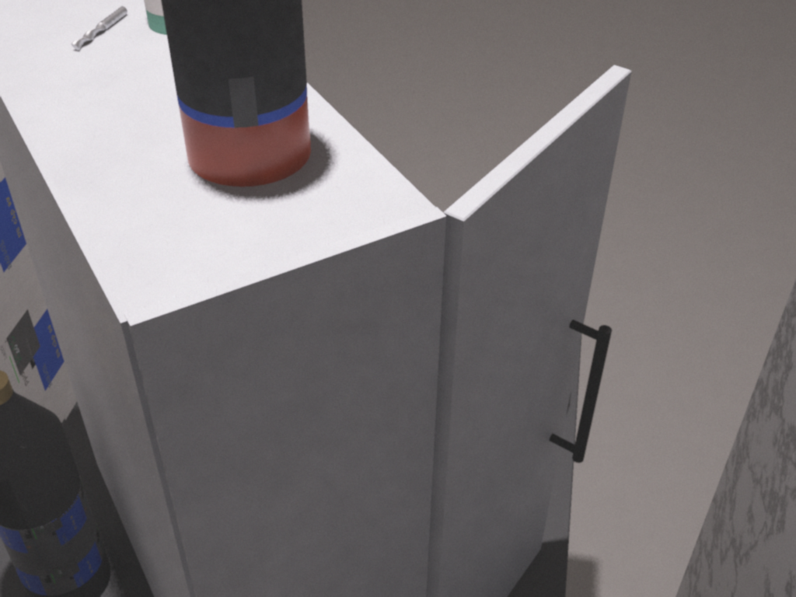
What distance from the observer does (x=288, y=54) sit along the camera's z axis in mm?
516

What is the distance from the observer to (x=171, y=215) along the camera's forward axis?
0.53m

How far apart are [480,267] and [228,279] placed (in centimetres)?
16.6

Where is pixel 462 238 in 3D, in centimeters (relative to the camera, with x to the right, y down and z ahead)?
(3.7, -3.5, 54.0)

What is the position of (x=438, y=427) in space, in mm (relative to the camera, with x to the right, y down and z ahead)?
(28, 90, 657)

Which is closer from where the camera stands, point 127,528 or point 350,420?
point 350,420

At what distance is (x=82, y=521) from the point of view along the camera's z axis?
938 mm

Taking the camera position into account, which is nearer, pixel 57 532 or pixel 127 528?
pixel 57 532

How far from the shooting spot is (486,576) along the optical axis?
2.953ft

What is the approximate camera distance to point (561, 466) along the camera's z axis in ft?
3.77

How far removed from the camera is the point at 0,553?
3.442ft

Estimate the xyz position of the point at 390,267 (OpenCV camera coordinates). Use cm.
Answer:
(-0.4, -1.7, 53.4)

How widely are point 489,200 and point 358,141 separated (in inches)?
3.84

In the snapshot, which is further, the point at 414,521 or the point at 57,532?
the point at 57,532

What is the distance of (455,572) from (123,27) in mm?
516

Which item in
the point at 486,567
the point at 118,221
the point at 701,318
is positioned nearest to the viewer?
the point at 118,221

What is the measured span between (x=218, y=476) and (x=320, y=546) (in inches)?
5.31

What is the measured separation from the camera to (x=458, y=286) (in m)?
0.56

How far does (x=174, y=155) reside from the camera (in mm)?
578

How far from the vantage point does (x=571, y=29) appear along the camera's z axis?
398.2 centimetres

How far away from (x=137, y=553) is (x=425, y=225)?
2.111 feet

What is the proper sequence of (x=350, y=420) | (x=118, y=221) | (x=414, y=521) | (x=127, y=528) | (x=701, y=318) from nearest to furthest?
(x=118, y=221)
(x=350, y=420)
(x=414, y=521)
(x=127, y=528)
(x=701, y=318)

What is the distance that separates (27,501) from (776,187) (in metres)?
2.81
